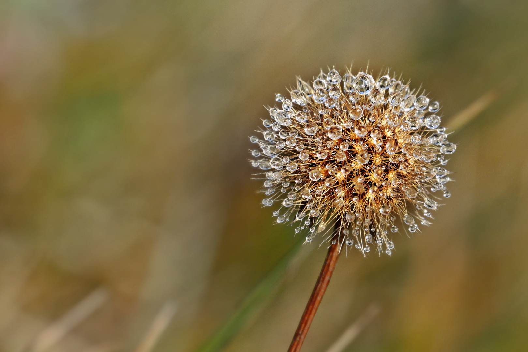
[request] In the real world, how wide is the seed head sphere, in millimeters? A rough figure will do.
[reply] around 20 millimeters
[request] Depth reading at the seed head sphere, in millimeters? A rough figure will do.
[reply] around 42 millimeters
